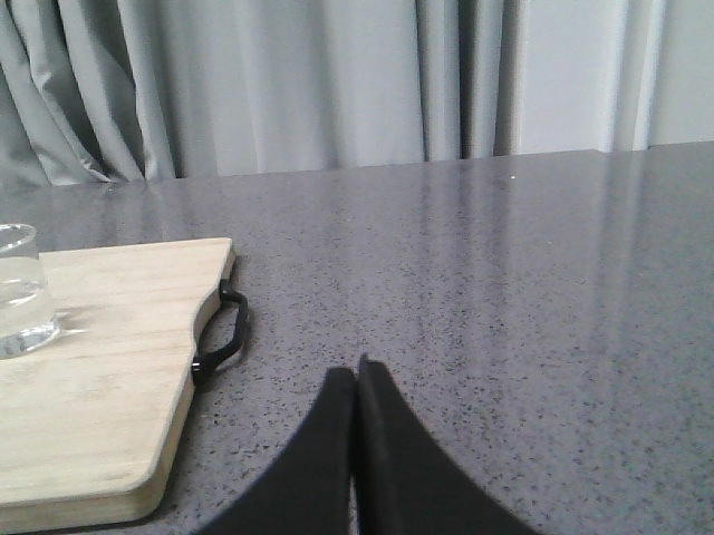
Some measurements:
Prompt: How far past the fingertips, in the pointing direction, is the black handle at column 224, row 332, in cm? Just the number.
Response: 20.5

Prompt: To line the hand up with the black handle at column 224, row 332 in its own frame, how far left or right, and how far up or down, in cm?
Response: left 8.3; down 9.4

